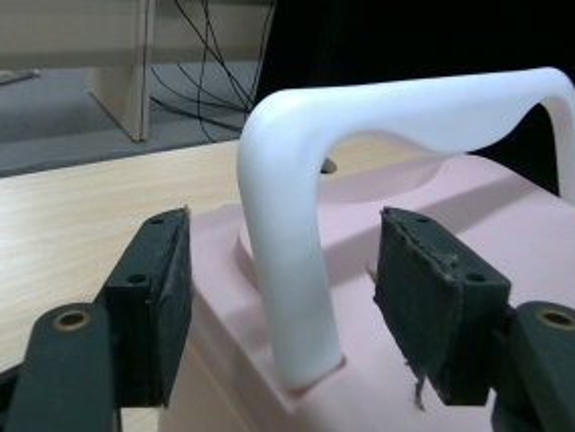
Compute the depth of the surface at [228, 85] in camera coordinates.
Approximately 205.9 centimeters.
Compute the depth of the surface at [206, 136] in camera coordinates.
Approximately 184.6 centimeters.
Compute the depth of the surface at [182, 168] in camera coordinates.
Approximately 47.3 centimeters.
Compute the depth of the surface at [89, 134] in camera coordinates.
Approximately 171.1 centimeters.
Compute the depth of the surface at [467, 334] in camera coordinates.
Approximately 7.5 centimeters.
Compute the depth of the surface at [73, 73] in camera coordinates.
Approximately 216.5 centimeters.
